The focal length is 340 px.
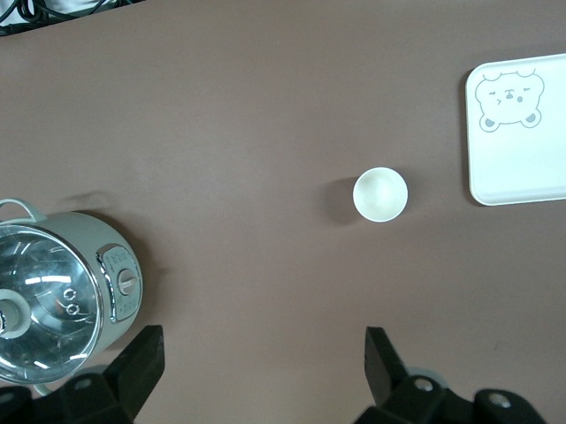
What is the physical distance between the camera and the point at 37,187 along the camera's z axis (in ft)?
2.006

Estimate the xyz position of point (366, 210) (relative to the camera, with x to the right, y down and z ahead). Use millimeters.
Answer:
(127, -8, 541)

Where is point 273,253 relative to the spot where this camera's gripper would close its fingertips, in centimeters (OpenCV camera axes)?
(-1.1, 0.2, 42.8)

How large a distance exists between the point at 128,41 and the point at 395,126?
0.466m

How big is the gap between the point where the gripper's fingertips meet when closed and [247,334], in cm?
47.7

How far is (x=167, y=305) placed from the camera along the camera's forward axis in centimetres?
61.8

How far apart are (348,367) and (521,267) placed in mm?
336

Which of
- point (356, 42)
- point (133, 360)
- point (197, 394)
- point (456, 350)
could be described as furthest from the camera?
point (197, 394)

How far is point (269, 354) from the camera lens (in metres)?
0.615

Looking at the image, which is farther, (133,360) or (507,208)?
(507,208)

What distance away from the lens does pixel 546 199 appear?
0.544 metres

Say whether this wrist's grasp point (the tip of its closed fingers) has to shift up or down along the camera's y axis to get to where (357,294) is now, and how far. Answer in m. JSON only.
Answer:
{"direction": "down", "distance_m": 0.073}

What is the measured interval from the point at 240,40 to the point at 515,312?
0.643 m

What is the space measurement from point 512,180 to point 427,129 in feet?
0.521

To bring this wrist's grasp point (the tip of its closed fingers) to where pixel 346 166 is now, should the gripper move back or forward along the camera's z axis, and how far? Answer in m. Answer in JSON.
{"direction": "forward", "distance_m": 0.402}

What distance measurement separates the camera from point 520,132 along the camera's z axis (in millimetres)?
537

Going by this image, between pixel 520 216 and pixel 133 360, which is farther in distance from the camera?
pixel 520 216

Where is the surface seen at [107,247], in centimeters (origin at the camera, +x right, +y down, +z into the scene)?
(-27.6, 4.9, 52.7)

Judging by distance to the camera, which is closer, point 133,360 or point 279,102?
point 133,360

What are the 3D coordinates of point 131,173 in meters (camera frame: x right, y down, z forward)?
(-0.269, -0.074, 0.595)

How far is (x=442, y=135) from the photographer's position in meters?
0.549

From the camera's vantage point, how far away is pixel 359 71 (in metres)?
0.548

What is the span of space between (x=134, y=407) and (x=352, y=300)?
0.503 meters

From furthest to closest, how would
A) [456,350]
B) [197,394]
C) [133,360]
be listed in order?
[197,394] > [456,350] > [133,360]

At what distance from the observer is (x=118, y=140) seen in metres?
0.590

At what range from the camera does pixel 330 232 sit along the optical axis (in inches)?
22.88

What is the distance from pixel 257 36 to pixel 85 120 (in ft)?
1.082
